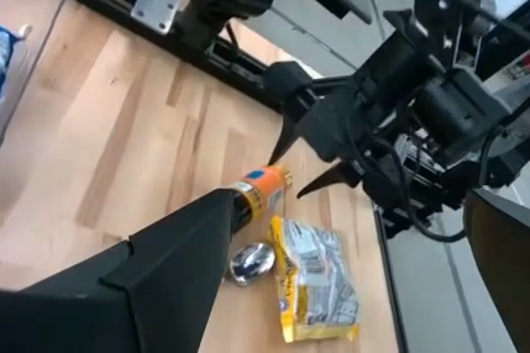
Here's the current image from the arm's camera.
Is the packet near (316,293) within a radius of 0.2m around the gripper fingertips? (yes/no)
No
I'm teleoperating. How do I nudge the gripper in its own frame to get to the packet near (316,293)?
Left: 0.010m / down: 0.238m / forward: 0.234m
